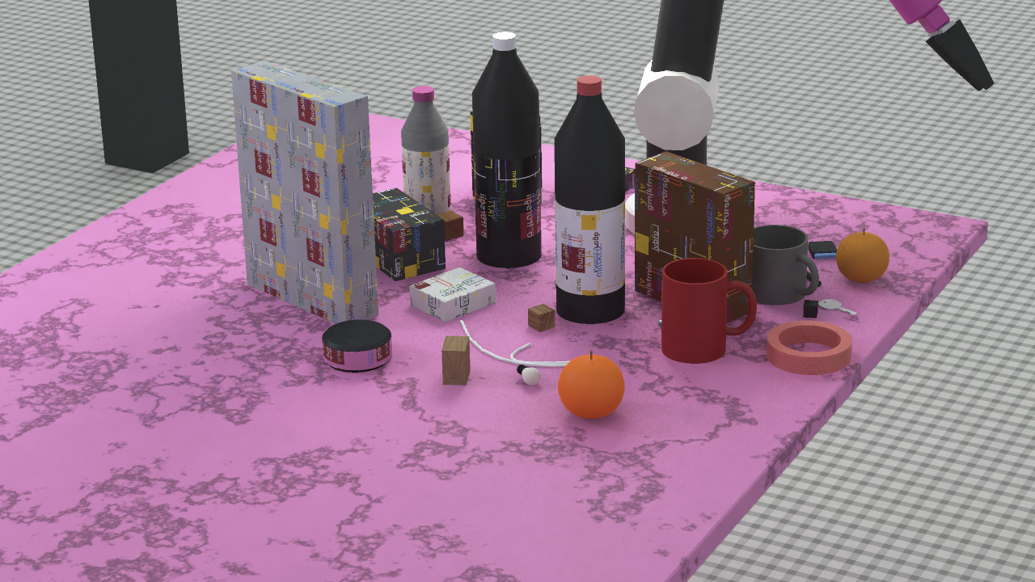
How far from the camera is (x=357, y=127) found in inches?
109.53

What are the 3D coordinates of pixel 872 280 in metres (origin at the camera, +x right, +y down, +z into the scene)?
(0.463, -0.013, 2.956)

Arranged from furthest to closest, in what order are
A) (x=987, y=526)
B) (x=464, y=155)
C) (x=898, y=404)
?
(x=898, y=404) > (x=987, y=526) > (x=464, y=155)

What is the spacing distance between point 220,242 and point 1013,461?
1754 millimetres

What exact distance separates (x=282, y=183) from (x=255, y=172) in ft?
0.182

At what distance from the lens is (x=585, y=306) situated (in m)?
2.859

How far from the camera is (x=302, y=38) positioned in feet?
21.587

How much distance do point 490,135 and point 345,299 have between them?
30.0cm

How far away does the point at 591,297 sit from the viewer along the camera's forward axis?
285.3 centimetres

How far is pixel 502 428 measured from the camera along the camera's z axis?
2616 millimetres

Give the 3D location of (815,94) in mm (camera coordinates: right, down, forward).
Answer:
(796, -524, 6056)

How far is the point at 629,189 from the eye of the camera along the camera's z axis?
3.279 meters

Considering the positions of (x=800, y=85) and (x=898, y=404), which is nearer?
(x=898, y=404)

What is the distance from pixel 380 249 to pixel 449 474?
57.1 cm

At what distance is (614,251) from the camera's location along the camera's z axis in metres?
2.840

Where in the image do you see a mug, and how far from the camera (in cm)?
(699, 310), 273.1 cm

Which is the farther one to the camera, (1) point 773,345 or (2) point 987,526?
(2) point 987,526

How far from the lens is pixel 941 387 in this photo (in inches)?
176.57
